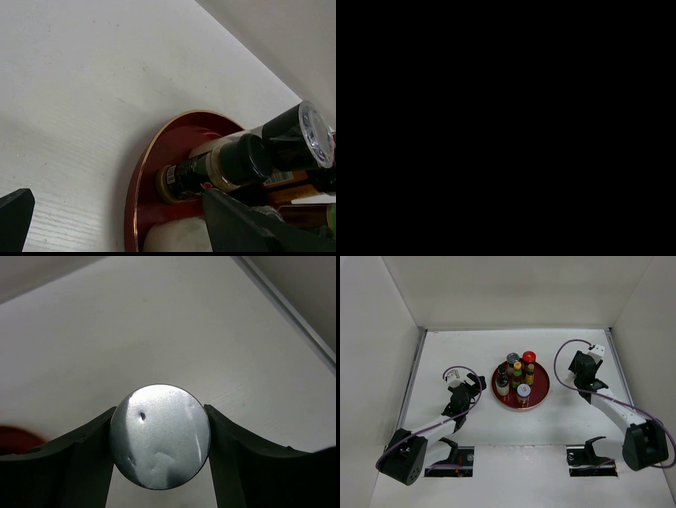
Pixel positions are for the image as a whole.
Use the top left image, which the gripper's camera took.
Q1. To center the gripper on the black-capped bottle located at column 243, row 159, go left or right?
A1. Right.

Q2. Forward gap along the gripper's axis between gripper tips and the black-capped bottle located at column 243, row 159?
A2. 2.4 in.

